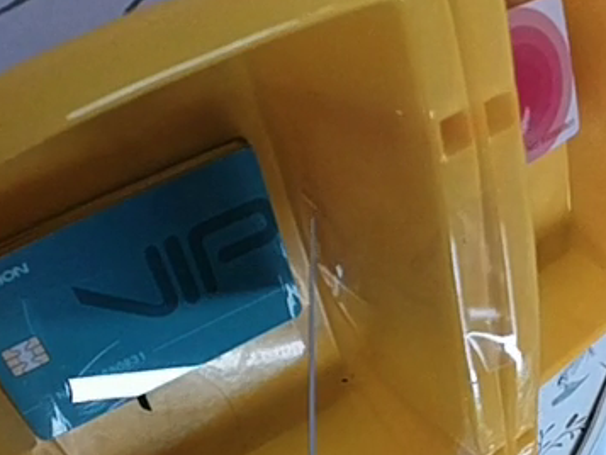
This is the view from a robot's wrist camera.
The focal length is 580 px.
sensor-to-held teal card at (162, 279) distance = 14.5 cm
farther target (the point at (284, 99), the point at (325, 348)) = The point at (325, 348)
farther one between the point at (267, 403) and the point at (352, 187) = The point at (267, 403)
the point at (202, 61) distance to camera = 7.2 cm
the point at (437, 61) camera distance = 8.7 cm
